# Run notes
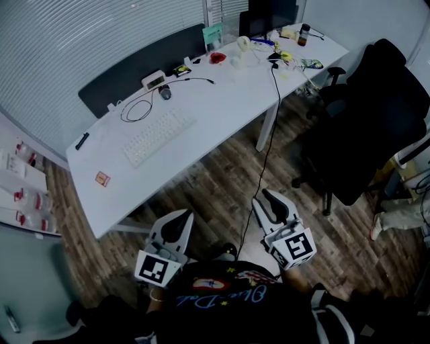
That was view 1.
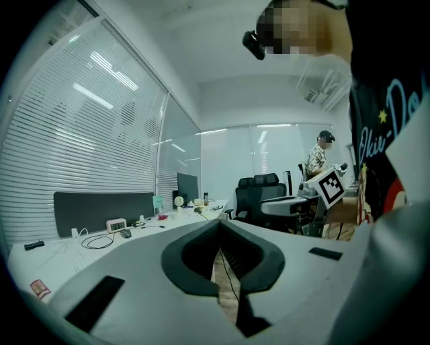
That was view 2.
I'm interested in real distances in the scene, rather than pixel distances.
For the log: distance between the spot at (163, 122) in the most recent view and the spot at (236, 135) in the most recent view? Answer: 162 centimeters
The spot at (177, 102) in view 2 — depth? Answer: 144 centimeters
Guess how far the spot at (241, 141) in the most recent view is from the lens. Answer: 223 centimeters
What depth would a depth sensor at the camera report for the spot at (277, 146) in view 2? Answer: 204 centimeters
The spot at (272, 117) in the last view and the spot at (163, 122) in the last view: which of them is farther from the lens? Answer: The spot at (272, 117) in the last view
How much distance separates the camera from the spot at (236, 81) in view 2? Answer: 234 centimeters
